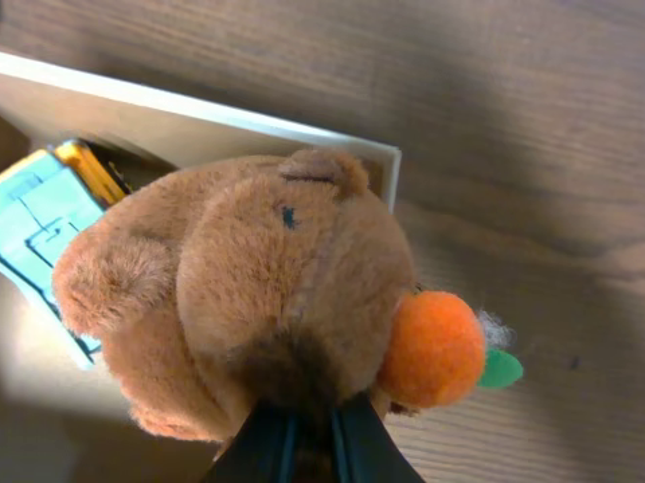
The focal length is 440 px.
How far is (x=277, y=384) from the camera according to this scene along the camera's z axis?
7.7cm

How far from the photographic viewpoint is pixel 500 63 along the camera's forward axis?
296 millimetres

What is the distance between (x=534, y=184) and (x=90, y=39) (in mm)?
290

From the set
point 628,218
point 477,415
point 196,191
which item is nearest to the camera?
point 196,191

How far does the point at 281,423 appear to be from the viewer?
66 mm

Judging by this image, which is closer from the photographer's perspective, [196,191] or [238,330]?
[238,330]

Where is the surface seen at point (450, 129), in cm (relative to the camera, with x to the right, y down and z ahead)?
(8.3, -7.2, 28.3)

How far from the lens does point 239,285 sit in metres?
0.08

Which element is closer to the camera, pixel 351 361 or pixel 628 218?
pixel 351 361

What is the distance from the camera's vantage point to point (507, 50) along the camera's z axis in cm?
29.8

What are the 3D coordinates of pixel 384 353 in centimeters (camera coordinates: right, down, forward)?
(1.3, 2.3, 9.1)

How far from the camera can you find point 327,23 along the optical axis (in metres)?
0.28

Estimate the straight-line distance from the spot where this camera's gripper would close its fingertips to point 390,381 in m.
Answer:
0.02

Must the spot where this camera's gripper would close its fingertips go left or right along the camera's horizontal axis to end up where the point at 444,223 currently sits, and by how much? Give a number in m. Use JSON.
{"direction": "right", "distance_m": 0.078}

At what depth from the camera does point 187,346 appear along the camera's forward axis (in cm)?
9.0

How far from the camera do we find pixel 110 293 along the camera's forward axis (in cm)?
9.3

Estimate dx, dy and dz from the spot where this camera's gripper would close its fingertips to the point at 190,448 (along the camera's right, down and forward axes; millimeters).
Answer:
(-67, 76, 135)

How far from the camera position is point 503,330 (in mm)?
269

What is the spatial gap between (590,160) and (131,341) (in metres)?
0.31

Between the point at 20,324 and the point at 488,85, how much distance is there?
0.32 m

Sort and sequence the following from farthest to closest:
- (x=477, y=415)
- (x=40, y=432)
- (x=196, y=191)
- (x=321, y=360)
(x=477, y=415)
(x=40, y=432)
(x=196, y=191)
(x=321, y=360)

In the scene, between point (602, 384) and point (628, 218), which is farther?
point (628, 218)

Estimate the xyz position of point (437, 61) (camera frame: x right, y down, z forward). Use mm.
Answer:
(76, -119, 289)

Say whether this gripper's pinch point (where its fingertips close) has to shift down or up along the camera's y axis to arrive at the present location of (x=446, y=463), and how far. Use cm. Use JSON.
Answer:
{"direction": "down", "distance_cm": 9.4}

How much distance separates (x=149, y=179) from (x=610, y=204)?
11.62 inches

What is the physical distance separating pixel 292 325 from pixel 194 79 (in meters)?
0.23
